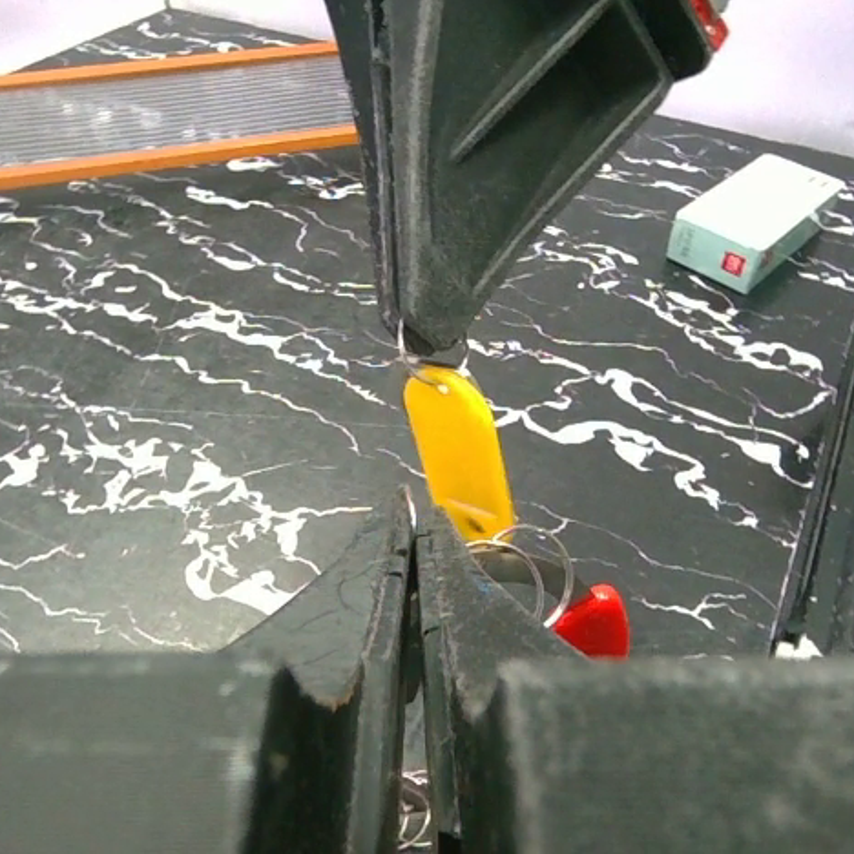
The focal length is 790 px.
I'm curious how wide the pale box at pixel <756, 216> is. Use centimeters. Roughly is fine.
Maybe 6 cm.

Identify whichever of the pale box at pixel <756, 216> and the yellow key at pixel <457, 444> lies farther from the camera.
Probably the pale box.

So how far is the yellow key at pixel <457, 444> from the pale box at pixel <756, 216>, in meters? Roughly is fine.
Looks like 0.38 m.

